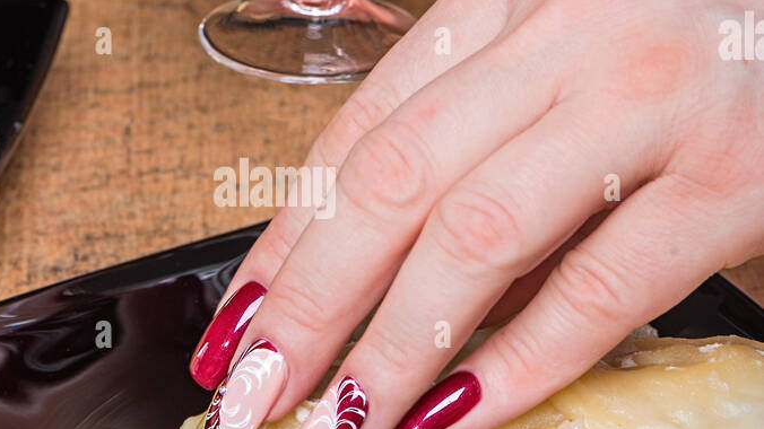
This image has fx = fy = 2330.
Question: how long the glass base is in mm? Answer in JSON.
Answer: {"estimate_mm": 48}

